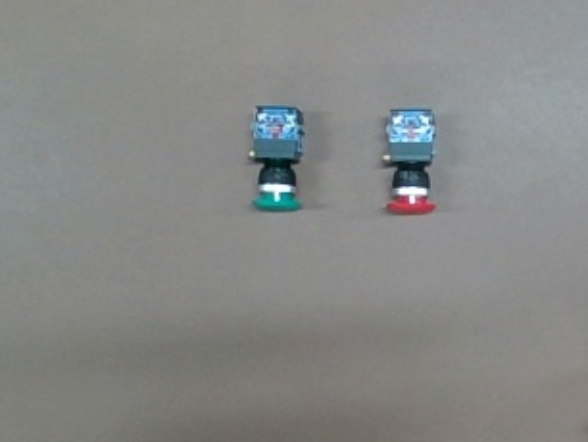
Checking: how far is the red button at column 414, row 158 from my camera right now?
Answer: About 578 millimetres.
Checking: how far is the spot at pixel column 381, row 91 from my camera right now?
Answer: About 607 millimetres.
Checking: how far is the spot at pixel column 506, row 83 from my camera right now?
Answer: About 585 millimetres.
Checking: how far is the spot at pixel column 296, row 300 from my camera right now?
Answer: About 628 millimetres.
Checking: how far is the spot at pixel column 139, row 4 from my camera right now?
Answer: About 646 millimetres.
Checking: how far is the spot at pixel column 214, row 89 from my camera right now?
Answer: About 636 millimetres.
